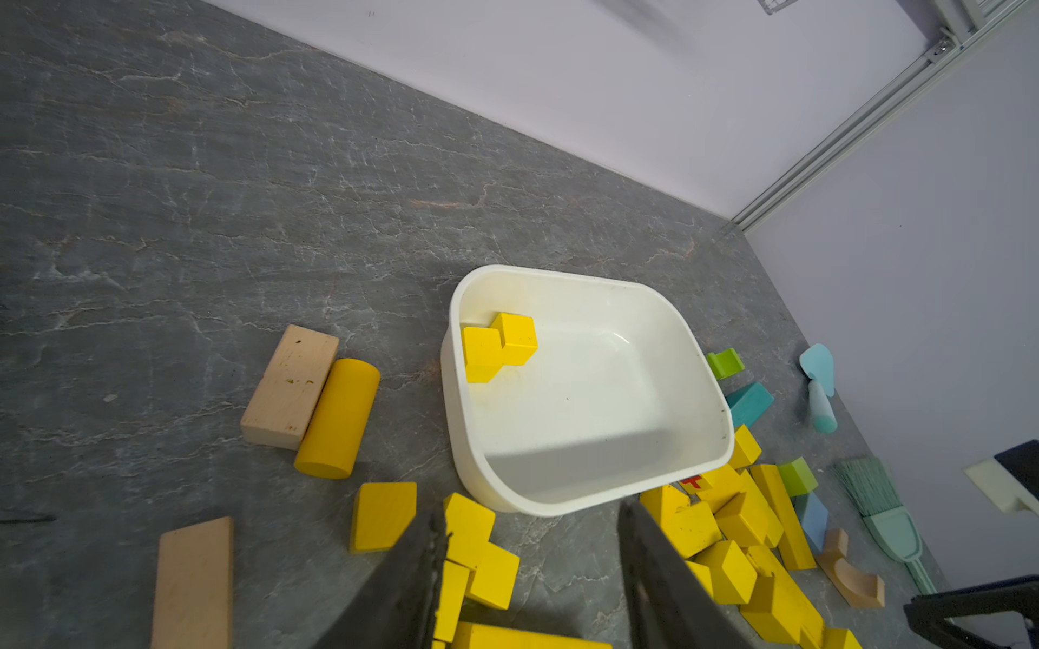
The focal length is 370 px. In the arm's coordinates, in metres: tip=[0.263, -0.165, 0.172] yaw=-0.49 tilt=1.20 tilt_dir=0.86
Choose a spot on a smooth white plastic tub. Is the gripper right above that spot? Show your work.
Smooth white plastic tub: at (591, 405)
Going straight down, the gripper lands at: (387, 580)
Offset right in the picture ≈ 0.152 m
Offset up in the picture ≈ 0.131 m
Picture right, in the arm's axes = (cos(yaw), sin(yaw)) = (cos(-0.49), sin(-0.49)) = (0.882, -0.471)
Picture up, in the arm's axes = (-sin(yaw), cos(yaw)) = (0.471, 0.882)
Move = offset right · picture right + offset up · picture up = 0.152 · (0.882, -0.471) + 0.131 · (0.471, 0.882) = (0.196, 0.044) m
New position = tip + move = (0.263, -0.165) + (0.196, 0.044) = (0.459, -0.121) m
Distance to move = √(0.196² + 0.044²) = 0.201 m
Lined up (within 0.02 m)? 0.201 ≥ 0.02, so no
